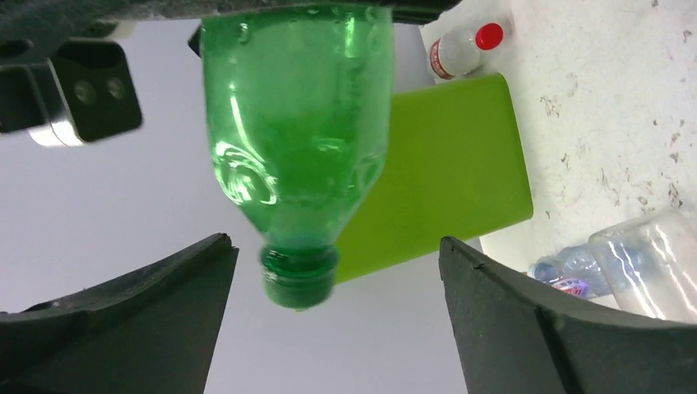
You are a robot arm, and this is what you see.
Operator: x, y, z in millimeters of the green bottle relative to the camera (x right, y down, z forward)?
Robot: (-13, -37, 93)
